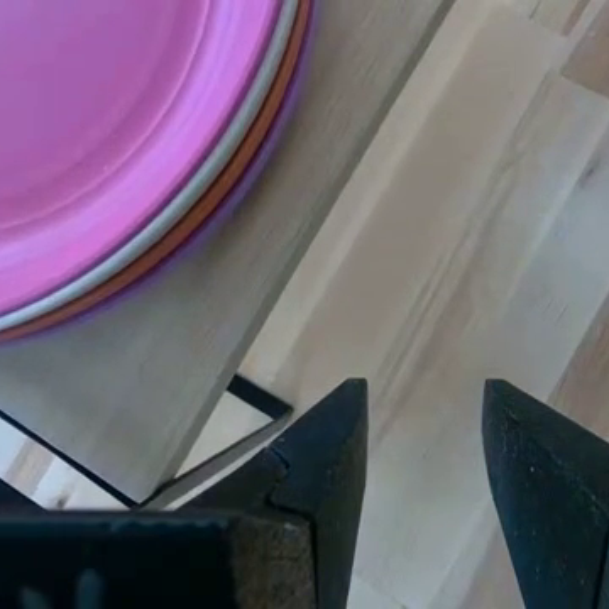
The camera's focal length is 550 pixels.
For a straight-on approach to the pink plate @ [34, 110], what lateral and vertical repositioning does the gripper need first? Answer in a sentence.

Move 10.0 cm to the left and 5.6 cm up.

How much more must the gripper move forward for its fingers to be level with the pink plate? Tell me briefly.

5.2 cm ahead.

